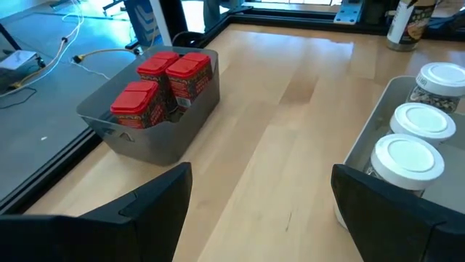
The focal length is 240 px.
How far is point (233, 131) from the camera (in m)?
0.372
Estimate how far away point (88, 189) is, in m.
0.323
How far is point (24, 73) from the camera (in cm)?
242.5
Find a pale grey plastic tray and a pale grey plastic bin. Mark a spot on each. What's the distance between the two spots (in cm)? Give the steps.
Pale grey plastic tray: pixel (445, 193), depth: about 26.5 cm
Pale grey plastic bin: pixel (157, 144), depth: about 29.9 cm
Difference across the image: about 34.2 cm
Depth difference = 29.9 - 26.5 = 3.4 cm
Distance = sqrt(difference across the image^2 + depth difference^2) = sqrt(34.2^2 + 3.4^2) = 34.4 cm
